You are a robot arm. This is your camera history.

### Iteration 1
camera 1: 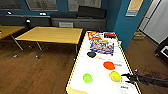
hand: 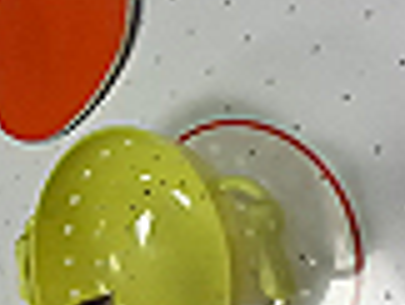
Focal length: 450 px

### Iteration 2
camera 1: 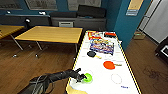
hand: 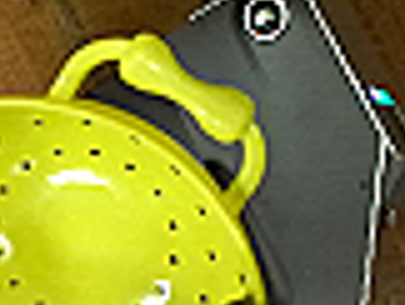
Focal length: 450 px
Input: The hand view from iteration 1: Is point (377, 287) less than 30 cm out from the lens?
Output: yes
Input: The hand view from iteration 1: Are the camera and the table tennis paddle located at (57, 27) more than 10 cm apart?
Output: yes
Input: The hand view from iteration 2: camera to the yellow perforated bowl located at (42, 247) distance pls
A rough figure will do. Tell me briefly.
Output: Estimated at 16 cm.
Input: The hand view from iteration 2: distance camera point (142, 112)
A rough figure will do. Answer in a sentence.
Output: The camera is 67 cm from point (142, 112).
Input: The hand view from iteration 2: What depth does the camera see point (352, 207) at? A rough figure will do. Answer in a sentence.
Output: It's roughly 54 cm from the lens.
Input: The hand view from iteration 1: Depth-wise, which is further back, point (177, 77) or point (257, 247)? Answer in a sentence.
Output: The more distant is point (177, 77).
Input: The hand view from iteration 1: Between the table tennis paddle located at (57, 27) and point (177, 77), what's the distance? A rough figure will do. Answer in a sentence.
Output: They're about 11 cm apart.
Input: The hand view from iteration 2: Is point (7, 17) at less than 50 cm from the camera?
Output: no
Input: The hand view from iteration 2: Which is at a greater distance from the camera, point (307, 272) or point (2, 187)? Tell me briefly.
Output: point (307, 272)
